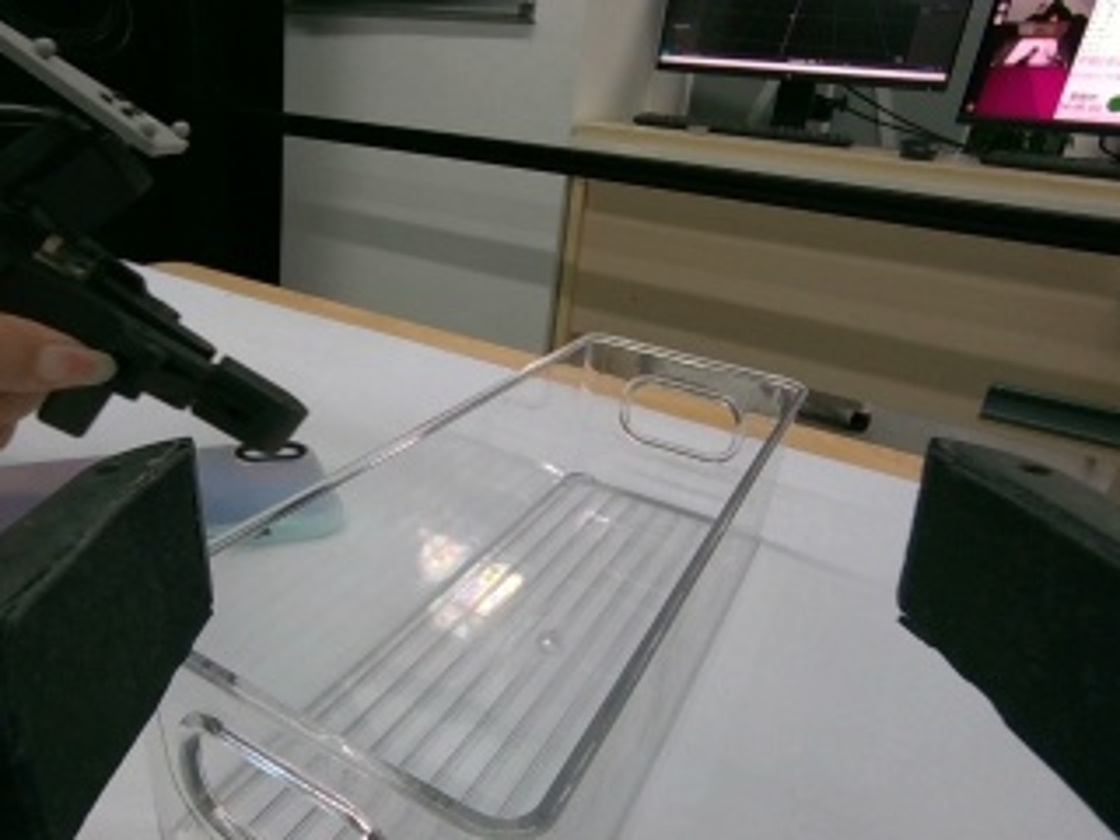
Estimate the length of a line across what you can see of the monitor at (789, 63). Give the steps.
Actual span ~ 56.7 cm
Endpoints: (659, 63), (953, 63)
Span in pixels = 953 - 659 = 294 px
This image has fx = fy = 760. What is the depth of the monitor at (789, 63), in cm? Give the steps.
Distance = focal length * actual span / span in pixels = 760 * 56.7 / 294 = 146.6 cm
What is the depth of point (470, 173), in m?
1.581
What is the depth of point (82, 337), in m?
0.249
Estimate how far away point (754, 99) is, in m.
1.944
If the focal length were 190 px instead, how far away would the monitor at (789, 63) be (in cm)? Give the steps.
Distance = focal length * actual span / span in pixels = 190 * 56.7 / 294 = 36.6 cm
